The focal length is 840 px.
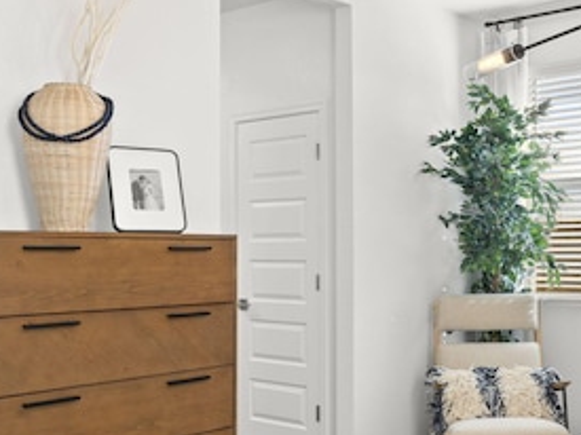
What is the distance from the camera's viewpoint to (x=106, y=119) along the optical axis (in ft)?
10.2

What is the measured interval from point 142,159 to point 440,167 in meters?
2.07

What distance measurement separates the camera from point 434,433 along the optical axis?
4135 millimetres

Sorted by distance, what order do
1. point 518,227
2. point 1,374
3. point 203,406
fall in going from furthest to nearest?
point 518,227, point 203,406, point 1,374

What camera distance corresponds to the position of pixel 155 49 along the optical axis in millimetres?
3616

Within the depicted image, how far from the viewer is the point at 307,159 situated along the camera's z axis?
487cm

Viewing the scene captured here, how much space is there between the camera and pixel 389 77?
4693 mm

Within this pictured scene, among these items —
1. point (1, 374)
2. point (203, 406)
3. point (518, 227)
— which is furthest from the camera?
point (518, 227)

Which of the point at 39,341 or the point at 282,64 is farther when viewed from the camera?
the point at 282,64

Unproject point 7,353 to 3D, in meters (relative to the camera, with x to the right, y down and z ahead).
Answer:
(-0.83, 0.41, 2.68)

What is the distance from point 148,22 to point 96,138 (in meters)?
0.73

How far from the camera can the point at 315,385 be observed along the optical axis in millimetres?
4807

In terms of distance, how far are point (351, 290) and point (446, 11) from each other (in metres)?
1.87

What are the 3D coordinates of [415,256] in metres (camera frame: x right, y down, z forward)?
(0.72, 0.22, 4.80)

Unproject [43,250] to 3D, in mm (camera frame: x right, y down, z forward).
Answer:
(-749, 104, 2759)

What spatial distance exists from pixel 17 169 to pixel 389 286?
2.15m

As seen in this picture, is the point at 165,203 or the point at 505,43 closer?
the point at 165,203

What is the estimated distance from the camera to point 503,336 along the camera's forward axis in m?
4.67

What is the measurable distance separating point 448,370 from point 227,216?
1770mm

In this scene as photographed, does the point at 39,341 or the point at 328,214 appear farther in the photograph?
the point at 328,214

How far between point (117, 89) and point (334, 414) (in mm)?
2198

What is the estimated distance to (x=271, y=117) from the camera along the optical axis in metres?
5.08

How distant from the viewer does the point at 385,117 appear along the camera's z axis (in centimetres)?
465
